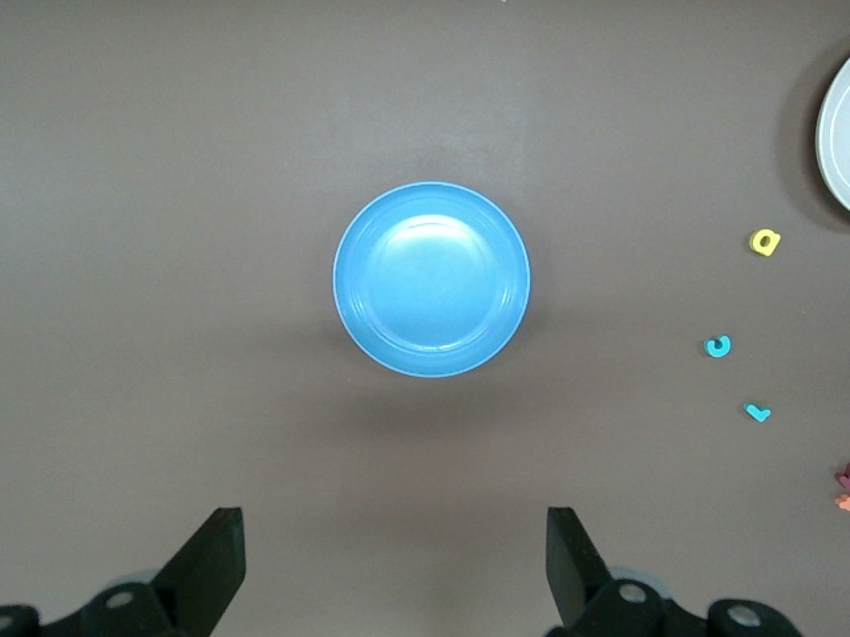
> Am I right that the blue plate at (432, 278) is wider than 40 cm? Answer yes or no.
No.
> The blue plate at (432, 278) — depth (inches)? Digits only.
21.2
